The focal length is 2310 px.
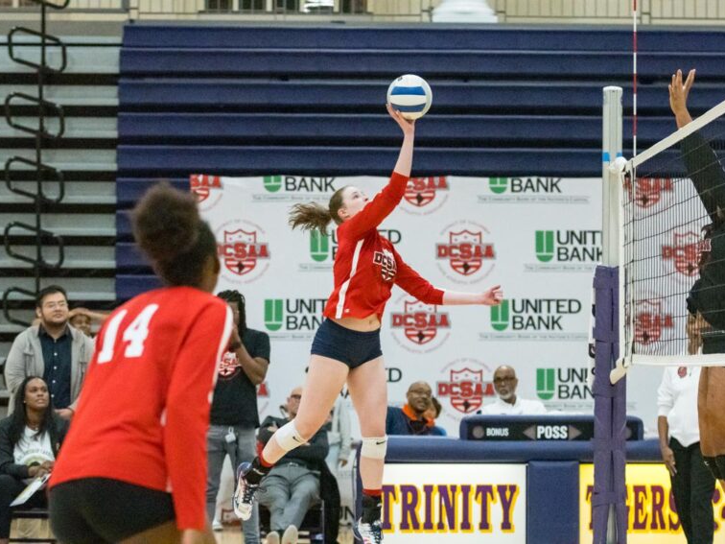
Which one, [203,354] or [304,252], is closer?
[203,354]

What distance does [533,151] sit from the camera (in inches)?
905

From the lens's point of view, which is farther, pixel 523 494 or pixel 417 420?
pixel 417 420

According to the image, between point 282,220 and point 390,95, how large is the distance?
10202mm

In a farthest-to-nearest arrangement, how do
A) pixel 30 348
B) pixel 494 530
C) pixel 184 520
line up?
pixel 30 348
pixel 494 530
pixel 184 520

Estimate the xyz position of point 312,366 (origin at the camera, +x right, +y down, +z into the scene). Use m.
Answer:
(-0.27, 0.50, 12.22)

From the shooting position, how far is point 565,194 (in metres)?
22.4

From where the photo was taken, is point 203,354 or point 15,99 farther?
point 15,99

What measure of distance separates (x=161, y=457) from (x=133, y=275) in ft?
54.8

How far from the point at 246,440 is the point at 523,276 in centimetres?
590

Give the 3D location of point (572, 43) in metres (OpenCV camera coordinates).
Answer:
(2.14, -2.33, 23.61)

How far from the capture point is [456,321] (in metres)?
22.0

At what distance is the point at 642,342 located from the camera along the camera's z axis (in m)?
12.9

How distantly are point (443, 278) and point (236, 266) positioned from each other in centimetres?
198

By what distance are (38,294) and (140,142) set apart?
415 centimetres

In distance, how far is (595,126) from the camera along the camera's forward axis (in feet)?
76.7

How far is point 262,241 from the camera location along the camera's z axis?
72.6 ft

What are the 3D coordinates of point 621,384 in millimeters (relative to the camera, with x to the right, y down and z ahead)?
(1418, 613, 12642)

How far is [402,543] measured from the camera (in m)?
15.1

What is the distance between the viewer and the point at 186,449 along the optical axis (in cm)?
591

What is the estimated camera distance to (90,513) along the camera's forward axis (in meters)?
5.92

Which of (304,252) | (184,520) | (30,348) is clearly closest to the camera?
(184,520)

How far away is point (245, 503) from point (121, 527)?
7.55 m
